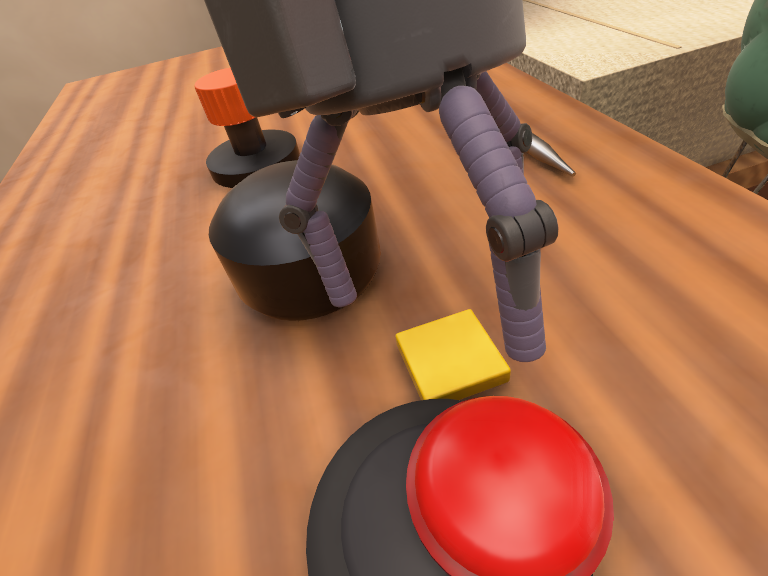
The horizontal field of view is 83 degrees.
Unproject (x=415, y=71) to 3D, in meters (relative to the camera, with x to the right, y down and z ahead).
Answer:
(0.009, -0.062, 0.125)

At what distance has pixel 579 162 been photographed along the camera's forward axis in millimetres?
386

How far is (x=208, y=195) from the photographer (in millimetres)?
434

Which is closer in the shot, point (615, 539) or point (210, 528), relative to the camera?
point (615, 539)

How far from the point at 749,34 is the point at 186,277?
2.048 ft

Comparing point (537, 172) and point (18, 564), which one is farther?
point (537, 172)

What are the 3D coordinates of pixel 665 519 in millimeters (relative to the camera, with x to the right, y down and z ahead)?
(119, 98, 184)

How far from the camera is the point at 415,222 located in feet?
1.167

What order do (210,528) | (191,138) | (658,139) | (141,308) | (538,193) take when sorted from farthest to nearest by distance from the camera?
(658,139), (191,138), (538,193), (141,308), (210,528)

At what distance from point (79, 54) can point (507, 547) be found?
2.414 m

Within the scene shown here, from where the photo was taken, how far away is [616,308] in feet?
0.873

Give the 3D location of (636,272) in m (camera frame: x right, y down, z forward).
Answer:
(0.165, -0.010, 0.285)

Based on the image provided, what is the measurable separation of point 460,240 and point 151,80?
68.9 centimetres

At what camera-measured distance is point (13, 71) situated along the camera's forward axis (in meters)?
1.816

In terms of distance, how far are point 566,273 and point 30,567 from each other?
0.333 meters

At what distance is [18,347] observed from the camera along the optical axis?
314mm

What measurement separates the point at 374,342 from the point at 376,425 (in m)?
0.068

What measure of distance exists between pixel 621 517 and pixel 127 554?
22.3cm

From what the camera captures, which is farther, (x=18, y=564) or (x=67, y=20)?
(x=67, y=20)

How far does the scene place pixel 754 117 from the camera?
47.9 cm

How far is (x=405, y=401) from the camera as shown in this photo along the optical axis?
0.240 metres

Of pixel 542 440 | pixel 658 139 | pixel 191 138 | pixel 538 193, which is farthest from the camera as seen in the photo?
pixel 658 139

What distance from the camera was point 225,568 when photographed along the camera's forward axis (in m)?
0.193
